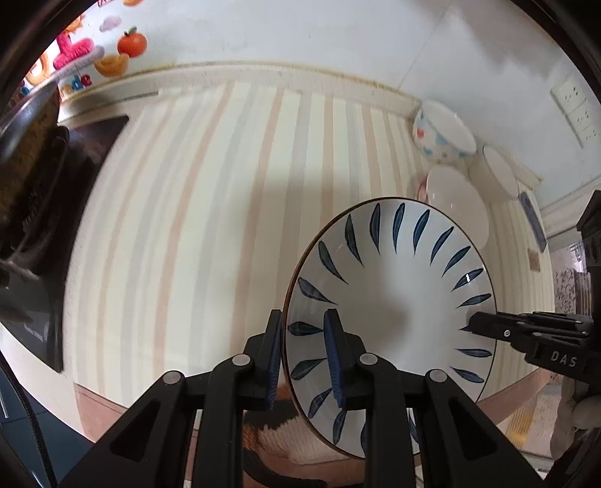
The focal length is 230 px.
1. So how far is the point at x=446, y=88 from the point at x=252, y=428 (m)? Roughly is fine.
about 0.53 meters
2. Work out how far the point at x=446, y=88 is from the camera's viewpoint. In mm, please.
about 246 millimeters
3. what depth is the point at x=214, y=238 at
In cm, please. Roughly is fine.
about 22 centimeters
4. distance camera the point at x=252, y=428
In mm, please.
about 175 millimeters
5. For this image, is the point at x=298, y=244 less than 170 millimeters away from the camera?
no
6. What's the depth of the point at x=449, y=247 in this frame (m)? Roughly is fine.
about 0.15 meters
